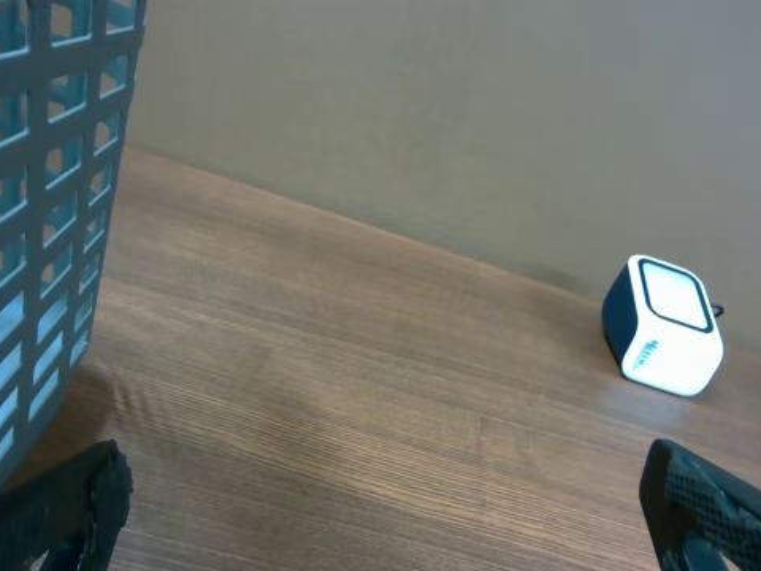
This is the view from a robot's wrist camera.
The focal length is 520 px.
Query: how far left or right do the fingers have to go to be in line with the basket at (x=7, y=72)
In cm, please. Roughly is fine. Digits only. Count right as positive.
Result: -10
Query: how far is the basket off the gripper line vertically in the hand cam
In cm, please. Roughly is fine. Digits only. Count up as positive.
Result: 6
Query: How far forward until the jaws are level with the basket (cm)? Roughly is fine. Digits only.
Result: 7
